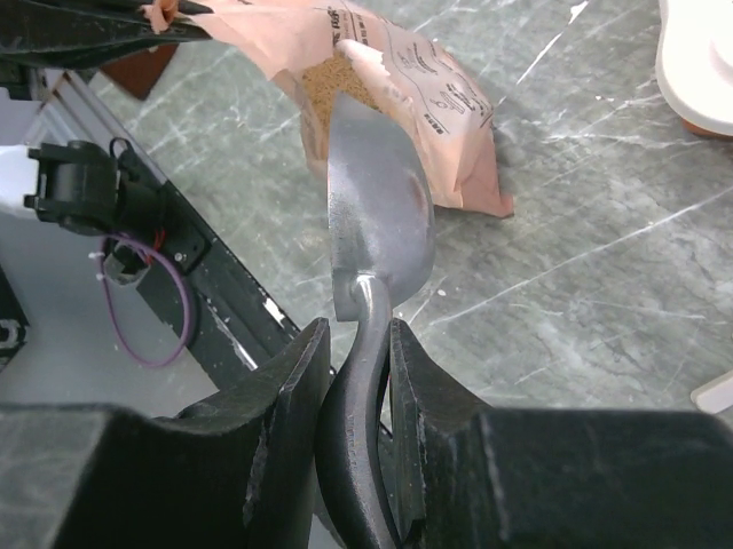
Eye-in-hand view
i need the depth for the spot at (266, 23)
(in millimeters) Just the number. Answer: 222
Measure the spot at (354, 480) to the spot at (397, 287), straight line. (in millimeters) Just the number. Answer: 76
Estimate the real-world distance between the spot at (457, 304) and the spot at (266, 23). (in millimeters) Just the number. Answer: 291
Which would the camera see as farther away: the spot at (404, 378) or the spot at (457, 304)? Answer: spot at (457, 304)
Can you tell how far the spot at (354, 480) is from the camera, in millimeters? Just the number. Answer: 102
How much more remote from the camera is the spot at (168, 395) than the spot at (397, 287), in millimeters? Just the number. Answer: 367
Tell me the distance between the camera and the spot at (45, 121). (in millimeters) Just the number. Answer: 670
